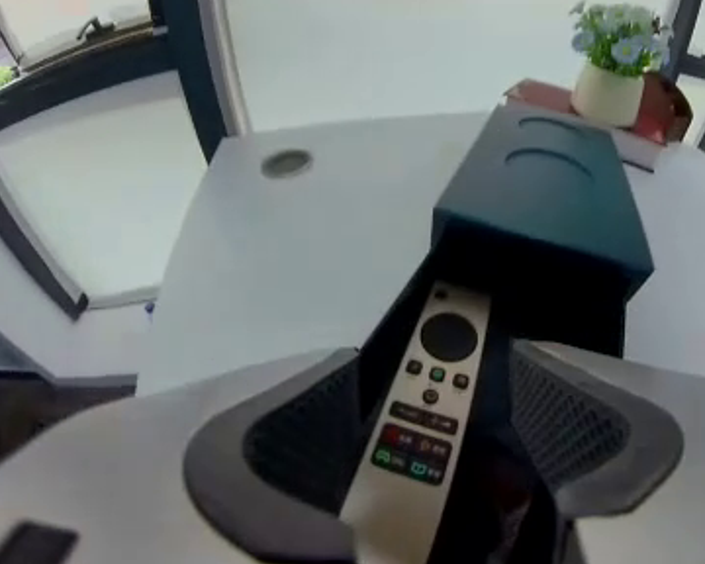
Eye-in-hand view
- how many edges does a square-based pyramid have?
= eight edges
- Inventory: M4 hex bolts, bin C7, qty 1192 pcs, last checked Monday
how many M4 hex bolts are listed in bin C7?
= There are 1192 pcs of M4 hex bolts listed in bin C7.
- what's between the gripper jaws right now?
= a remote control
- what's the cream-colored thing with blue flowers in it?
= a flower pot
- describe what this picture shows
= A gripper's two dark jaws are around a remote control at an open dark box on a white table, with a pot of flowers in the background.
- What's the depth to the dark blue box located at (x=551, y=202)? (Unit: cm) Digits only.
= 16.9
